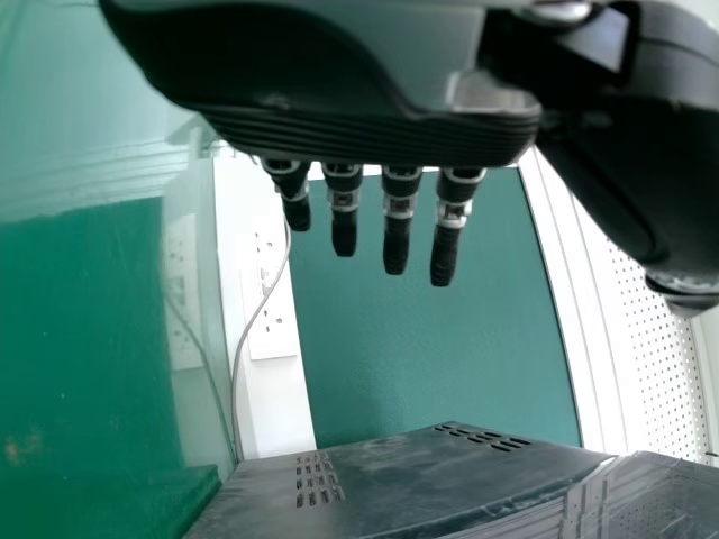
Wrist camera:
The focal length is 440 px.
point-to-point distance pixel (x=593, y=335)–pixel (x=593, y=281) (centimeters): 9
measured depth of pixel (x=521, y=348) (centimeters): 64
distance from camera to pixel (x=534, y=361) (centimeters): 64
